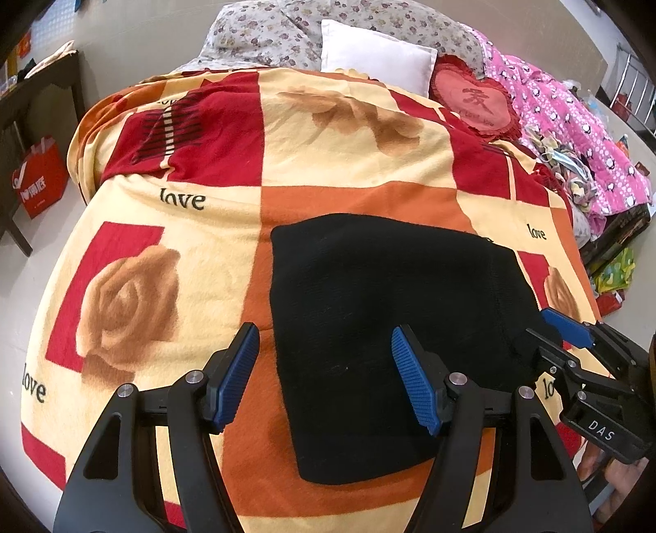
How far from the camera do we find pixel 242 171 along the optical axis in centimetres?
25.6

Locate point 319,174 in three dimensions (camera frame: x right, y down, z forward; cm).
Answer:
(-0.6, -10.5, 26.8)

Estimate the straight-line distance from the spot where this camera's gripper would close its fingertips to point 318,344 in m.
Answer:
0.007

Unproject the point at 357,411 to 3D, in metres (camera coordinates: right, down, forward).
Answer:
(0.016, 0.071, 0.111)

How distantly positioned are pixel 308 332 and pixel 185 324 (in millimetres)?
95

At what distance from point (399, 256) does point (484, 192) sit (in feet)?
0.910

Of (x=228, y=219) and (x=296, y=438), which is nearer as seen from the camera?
(x=296, y=438)

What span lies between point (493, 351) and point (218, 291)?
7.89 inches

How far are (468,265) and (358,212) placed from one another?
11.9 centimetres

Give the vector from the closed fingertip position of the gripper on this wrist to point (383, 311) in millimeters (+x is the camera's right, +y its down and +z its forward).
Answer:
(32, -11, 6)

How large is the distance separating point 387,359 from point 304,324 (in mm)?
48

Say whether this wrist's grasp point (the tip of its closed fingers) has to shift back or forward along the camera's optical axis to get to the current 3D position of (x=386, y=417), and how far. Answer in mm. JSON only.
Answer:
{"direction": "back", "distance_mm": 20}

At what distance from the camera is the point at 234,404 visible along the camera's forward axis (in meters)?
0.077

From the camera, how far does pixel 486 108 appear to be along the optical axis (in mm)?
631

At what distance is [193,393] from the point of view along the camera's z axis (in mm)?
65

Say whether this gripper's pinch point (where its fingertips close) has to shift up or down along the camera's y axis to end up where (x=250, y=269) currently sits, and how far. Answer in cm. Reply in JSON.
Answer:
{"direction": "up", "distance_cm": 3.3}

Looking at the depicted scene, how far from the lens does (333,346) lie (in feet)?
0.414

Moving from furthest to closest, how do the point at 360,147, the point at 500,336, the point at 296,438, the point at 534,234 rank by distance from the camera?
the point at 534,234 > the point at 360,147 > the point at 500,336 > the point at 296,438

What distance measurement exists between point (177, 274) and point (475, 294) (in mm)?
224

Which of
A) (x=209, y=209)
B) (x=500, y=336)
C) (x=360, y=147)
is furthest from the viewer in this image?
(x=360, y=147)

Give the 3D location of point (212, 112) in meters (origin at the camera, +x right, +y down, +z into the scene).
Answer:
(-0.140, -0.194, 0.247)

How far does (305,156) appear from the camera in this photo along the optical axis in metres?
0.274

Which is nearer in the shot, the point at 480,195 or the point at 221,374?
the point at 221,374

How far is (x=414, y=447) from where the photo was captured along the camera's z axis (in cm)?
10.0

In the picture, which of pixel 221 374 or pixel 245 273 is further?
pixel 245 273

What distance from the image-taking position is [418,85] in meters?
0.627

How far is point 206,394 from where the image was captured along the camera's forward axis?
0.225ft
